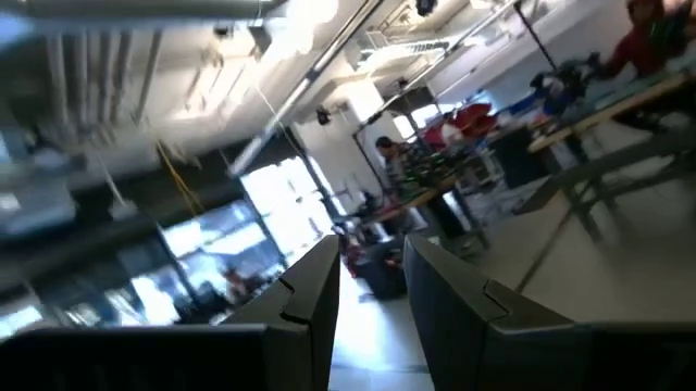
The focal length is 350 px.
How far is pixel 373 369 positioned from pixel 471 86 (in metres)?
4.321

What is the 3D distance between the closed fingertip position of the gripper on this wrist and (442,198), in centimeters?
382.7

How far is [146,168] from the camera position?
16.204 ft

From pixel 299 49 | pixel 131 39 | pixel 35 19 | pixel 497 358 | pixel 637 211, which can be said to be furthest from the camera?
pixel 299 49

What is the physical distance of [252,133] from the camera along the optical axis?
5.514 metres

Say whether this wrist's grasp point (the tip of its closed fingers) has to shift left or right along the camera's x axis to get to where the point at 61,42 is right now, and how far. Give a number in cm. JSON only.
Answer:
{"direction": "left", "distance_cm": 230.8}

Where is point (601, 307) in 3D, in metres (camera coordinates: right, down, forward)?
(1.338, 0.586, 1.846)

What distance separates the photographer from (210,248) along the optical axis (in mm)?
4837

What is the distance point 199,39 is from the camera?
344.9 centimetres

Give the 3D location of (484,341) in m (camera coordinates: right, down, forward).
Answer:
(0.024, 0.025, 0.061)

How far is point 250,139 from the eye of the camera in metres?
5.629

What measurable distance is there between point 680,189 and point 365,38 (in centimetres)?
373.9

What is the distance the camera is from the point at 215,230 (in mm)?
4956

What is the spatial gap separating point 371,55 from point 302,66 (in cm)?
96.4

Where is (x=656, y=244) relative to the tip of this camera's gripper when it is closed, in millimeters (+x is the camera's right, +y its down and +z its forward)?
(1805, 266, 1954)

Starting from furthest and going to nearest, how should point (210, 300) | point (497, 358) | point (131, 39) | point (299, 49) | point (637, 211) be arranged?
point (210, 300) > point (299, 49) > point (131, 39) > point (637, 211) > point (497, 358)

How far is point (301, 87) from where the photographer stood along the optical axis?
4.703 meters

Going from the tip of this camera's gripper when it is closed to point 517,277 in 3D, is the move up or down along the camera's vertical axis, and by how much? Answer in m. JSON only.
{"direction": "down", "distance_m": 0.589}

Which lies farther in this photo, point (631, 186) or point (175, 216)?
point (175, 216)

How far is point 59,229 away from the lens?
4171 mm

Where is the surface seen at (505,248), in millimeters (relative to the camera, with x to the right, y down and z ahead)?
(1443, 473, 3235)

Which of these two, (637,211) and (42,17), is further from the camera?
(637,211)

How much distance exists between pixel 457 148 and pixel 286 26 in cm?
227.1

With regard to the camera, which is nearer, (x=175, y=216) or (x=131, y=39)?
(x=131, y=39)

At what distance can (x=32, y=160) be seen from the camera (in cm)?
370.6

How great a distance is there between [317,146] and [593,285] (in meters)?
4.357

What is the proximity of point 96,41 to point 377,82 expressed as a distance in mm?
3970
